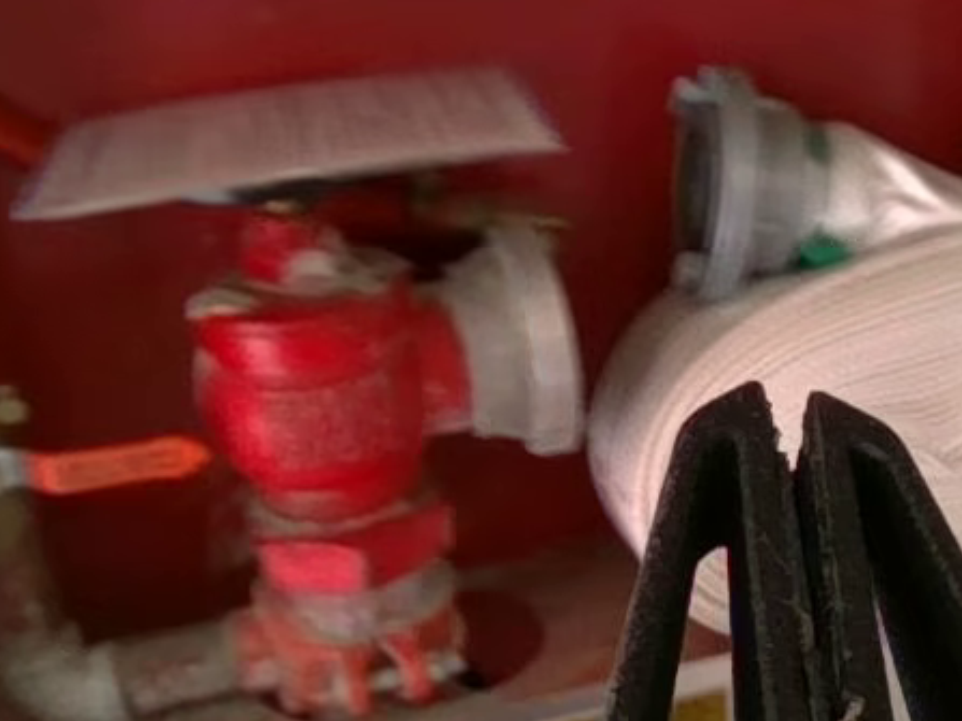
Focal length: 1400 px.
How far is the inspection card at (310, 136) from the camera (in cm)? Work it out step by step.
Real span ≈ 19.8 cm
Edges: (25, 179), (538, 102)
Span in the image = √((538 - 25)² + (179 - 102)²) = 519 px
Depth = focal length · real span / span in the image = 1400 · 19.8 / 519 = 53.4 cm
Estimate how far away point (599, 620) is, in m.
0.731
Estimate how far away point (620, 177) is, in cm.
70.2
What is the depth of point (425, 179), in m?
0.649
